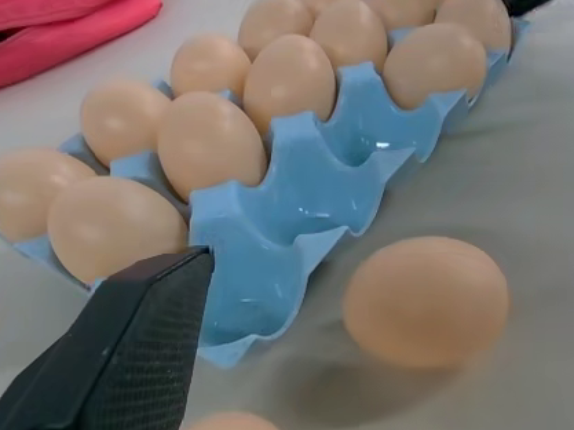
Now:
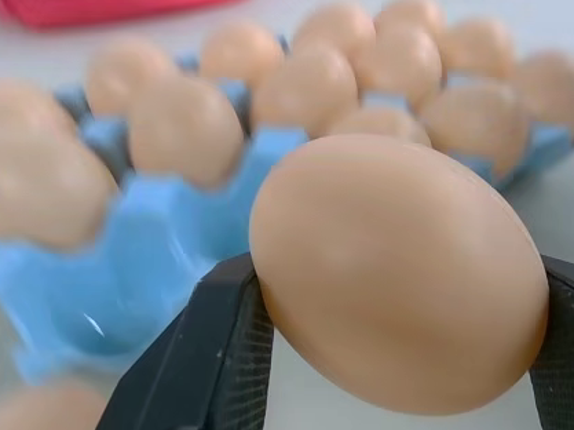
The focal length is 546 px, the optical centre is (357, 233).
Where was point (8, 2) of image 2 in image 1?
out of view
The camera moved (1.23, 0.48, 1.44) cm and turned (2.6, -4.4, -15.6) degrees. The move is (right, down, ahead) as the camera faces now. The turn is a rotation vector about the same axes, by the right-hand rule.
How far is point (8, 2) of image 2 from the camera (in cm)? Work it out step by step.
Same point in image 1: out of view, so can't triangulate
Estimated depth ~ 36.4 cm
